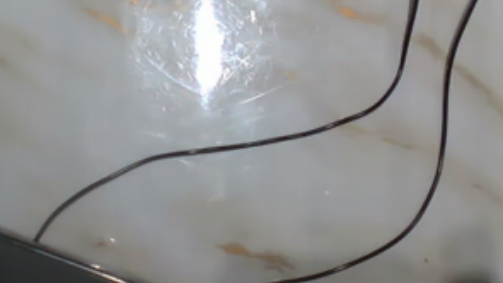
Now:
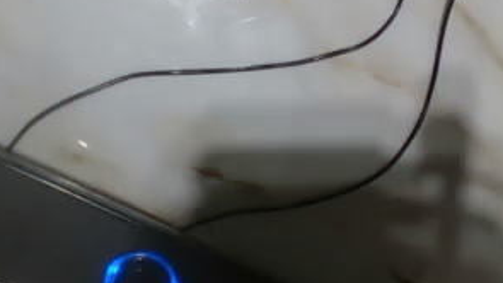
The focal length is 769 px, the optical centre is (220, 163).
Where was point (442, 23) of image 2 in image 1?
[444, 84]
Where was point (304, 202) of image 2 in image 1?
[330, 271]
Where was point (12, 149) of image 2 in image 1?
[38, 240]
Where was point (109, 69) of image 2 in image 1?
[128, 155]
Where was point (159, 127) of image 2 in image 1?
[180, 207]
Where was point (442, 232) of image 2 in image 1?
out of view
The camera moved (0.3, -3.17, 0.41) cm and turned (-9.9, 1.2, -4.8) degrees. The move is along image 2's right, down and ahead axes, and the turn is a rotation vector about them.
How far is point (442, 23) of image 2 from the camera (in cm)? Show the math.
Match in image 1: (444, 84)
Lens distortion: small
Without the rotation = (444, 84) rotated by (9.9, -1.2, 4.8) degrees = (445, -34)
Parallax in y = -34 - 23 = -57 px
Pixels from centre = -34 - 163 = -197 px
Depth = (focal length × move down - pixels from centre × move ahead) / parallax = (769 × (-3.17) - (-197) × 0.41) / (-57) = (-2437.73 - (-80.77)) / (-57) = -2356.96 / (-57) = 41.4 cm
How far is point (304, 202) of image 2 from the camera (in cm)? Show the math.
Match in image 1: (330, 271)
Lens distortion: small
Without the rotation = (330, 271) rotated by (9.9, -1.2, 4.8) degrees = (309, 145)
Parallax in y = 145 - 202 = -57 px
Pixels from centre = 145 - 163 = -18 px
Depth = (focal length × move down - pixels from centre × move ahead) / parallax = (769 × (-3.17) - (-18) × 0.41) / (-57) = (-2437.73 - (-7.38)) / (-57) = -2430.35 / (-57) = 42.6 cm
